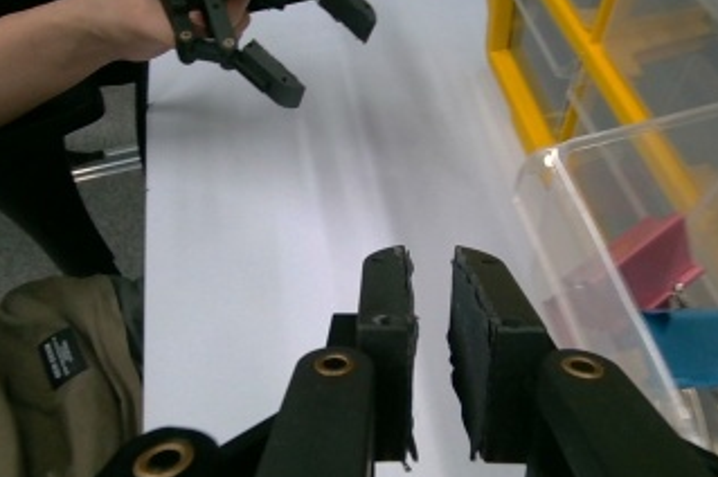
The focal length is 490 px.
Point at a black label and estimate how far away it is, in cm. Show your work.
Position in the image: (64, 361)
Endpoints: (46, 364), (79, 351)
Apparent span = √((79 - 46)² + (364 - 351)²) = 35 px
Physical span ≈ 2.8 cm
Depth = focal length × physical span / apparent span = 490 × 2.8 / 35 = 39.2 cm
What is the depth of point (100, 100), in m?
0.44
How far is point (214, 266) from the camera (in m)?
0.36
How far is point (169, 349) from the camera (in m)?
0.33
